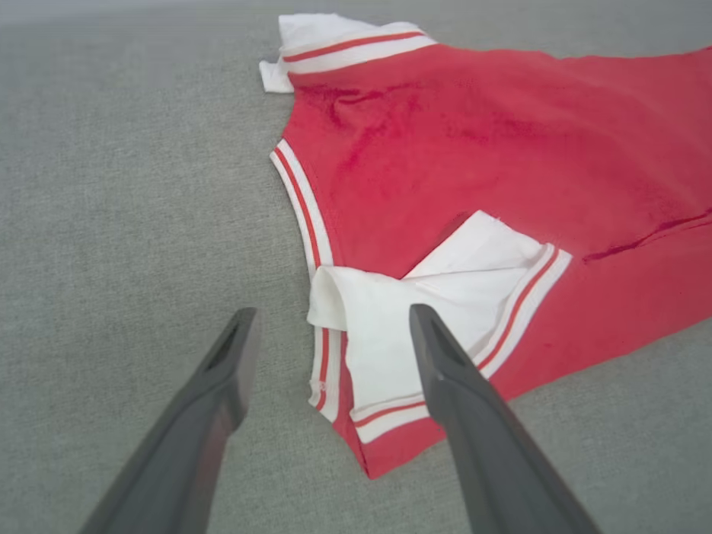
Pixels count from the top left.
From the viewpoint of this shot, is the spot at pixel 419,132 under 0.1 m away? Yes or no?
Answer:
no
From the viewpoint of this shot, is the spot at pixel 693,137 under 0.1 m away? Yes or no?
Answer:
no
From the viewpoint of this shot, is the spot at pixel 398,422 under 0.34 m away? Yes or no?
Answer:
yes
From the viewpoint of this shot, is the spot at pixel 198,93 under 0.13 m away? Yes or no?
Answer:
no
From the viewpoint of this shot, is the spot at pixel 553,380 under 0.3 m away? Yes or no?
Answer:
yes
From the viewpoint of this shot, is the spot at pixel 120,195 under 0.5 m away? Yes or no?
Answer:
yes
